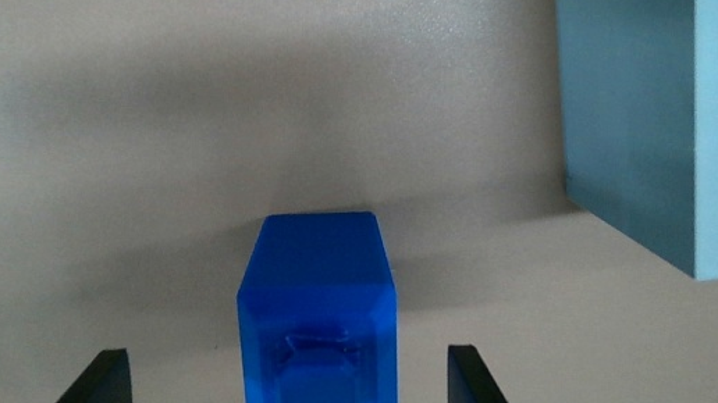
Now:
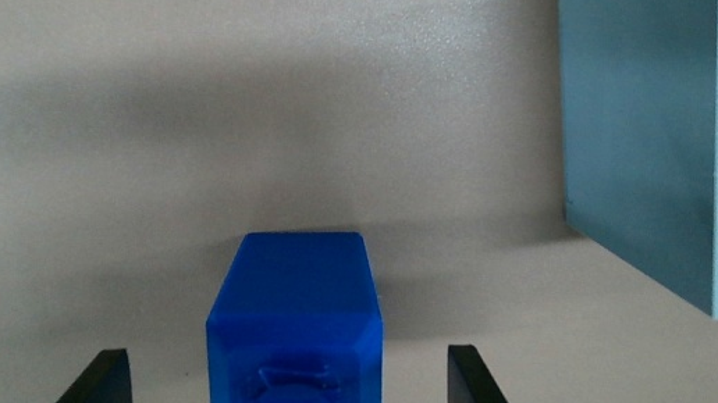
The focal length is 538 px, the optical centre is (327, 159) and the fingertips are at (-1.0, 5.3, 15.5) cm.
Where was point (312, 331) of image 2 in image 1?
[333, 301]
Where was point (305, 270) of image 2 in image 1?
[324, 247]
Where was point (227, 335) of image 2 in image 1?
[255, 308]
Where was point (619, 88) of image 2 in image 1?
[612, 69]
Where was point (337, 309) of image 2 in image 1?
[354, 280]
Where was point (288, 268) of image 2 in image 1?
[308, 246]
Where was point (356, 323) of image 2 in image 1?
[372, 293]
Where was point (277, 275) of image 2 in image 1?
[298, 253]
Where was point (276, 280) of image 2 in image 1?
[297, 257]
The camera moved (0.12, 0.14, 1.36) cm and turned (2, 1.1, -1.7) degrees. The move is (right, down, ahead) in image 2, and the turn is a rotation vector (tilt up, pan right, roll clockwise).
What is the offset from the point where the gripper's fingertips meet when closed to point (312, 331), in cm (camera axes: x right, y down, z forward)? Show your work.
Same point in image 1: (333, 301)
Lens distortion: small
Without the rotation = (333, 301) rotated by (-2, -1.1, 1.7) degrees = (318, 321)
Disparity in y = 321 - 331 = -10 px
Pixels from centre = 321 - 159 = 162 px
Depth = (focal length * move down - pixels from centre * move ahead) / disparity = (538 * 0.14 - 162 * 1.36) / (-10) = (75.32 - 220.32) / (-10) = -145 / (-10) = 14.5 cm
Right of the camera = (x - centre x) * depth / focal length = (312 - 327) * 14.5 / 538 = -0.4 cm
Down from the camera = (y - centre y) * depth / focal length = (331 - 159) * 14.5 / 538 = 4.6 cm
From the fingertips = (right, down, depth) - fingertips = (-0.4, 4.6, 14.5) - (-1.0, 5.3, 15.5) = (0.6, -0.7, -1.0) cm
Between the fingers? yes
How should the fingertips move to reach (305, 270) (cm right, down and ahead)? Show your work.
Same point in image 1: (324, 247)
Lens distortion: small
Without the rotation = (324, 247) rotated by (-2, -1.1, 1.7) degrees = (311, 266)
Disparity in x = 311 - 305 = 6 px, too small to triangulate
Depth: about 16.9 cm
Right of the camera = (x - centre x) * depth / focal length = (305 - 327) * 16.9 / 538 = -0.7 cm
Down from the camera = (y - centre y) * depth / focal length = (270 - 159) * 16.9 / 538 = 3.5 cm
From the fingertips = (right, down, depth) - fingertips = (-0.7, 3.5, 16.9) - (-1.0, 5.3, 15.5) = (0.3, -1.8, 1.4) cm
Between the fingers? no
